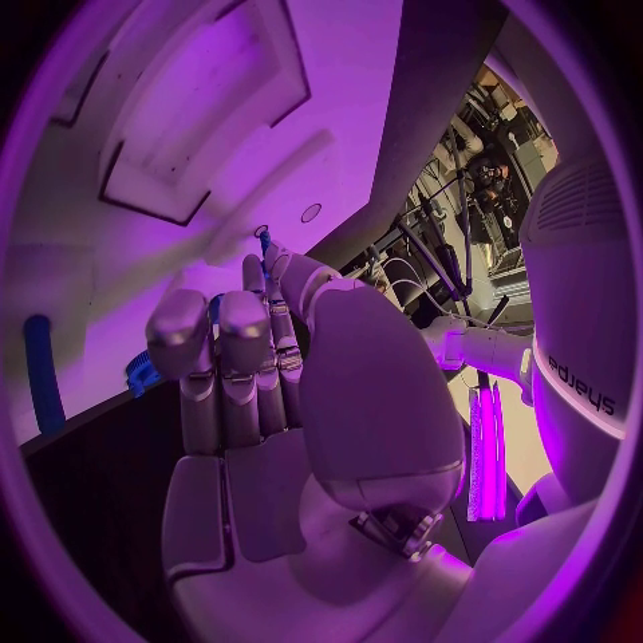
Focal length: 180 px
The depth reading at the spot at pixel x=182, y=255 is 0.10 metres.
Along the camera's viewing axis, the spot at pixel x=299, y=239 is 0.19 metres out.
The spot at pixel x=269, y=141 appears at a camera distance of 0.07 metres.
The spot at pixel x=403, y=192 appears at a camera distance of 0.30 metres.
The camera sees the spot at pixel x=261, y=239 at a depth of 0.13 metres.
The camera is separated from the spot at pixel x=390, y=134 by 0.13 metres.
